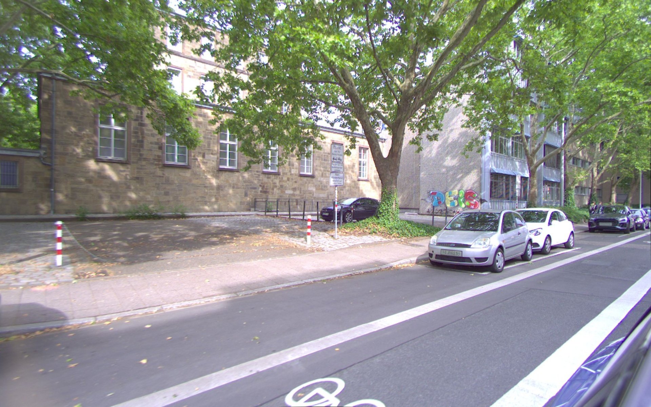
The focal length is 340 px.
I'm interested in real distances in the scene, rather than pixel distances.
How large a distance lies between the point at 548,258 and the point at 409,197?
77.8 feet

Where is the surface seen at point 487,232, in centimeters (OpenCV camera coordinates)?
(391, 74, 792)

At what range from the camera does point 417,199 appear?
3246cm

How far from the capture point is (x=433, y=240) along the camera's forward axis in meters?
8.50

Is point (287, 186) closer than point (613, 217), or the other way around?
point (613, 217)

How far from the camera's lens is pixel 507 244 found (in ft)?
26.6

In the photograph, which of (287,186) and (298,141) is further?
(287,186)

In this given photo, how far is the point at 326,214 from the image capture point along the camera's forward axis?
18.6 metres

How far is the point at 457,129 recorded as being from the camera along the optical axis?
96.2 feet

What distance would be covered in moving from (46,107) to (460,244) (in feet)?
69.2

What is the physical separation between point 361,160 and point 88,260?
28010 millimetres

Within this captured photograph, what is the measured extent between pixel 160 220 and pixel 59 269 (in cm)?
1200

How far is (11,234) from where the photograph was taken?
1105 cm

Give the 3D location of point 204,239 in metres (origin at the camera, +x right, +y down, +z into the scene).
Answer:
(-3.88, 1.28, 11.18)

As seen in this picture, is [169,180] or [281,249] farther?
[169,180]

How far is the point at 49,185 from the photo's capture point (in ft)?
58.7

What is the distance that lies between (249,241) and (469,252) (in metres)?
6.73

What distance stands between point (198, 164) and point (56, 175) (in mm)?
7649

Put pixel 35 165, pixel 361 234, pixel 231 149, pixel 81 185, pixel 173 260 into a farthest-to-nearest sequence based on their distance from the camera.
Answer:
1. pixel 231 149
2. pixel 81 185
3. pixel 35 165
4. pixel 361 234
5. pixel 173 260

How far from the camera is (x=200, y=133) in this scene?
2299 cm

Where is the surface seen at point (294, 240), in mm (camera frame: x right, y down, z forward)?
(-914, 1329, 11368)

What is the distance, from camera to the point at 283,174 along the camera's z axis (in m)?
27.3

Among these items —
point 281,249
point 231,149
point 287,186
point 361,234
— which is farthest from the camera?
point 287,186
